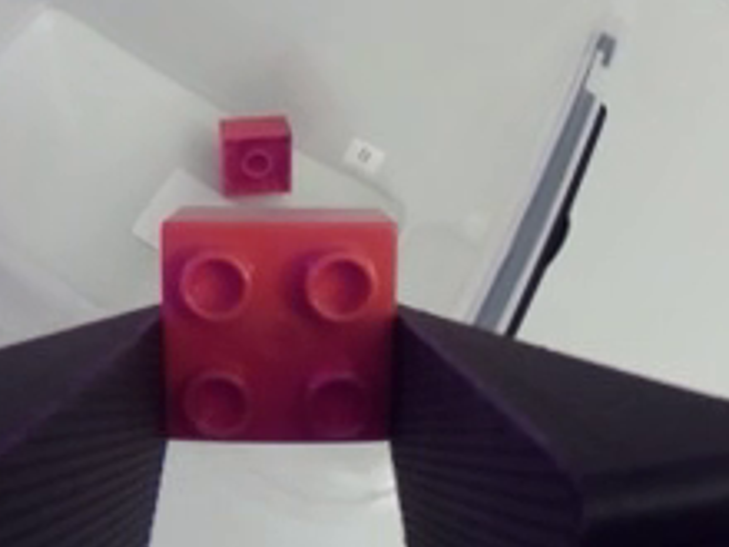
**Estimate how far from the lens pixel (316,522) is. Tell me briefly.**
Depth: 31.3 cm.

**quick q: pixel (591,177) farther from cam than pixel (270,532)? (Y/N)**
Y.

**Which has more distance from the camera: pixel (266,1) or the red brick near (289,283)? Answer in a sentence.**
I think pixel (266,1).

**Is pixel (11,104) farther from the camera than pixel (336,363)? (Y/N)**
Y.

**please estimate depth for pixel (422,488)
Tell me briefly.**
Roughly 8.6 cm from the viewpoint.

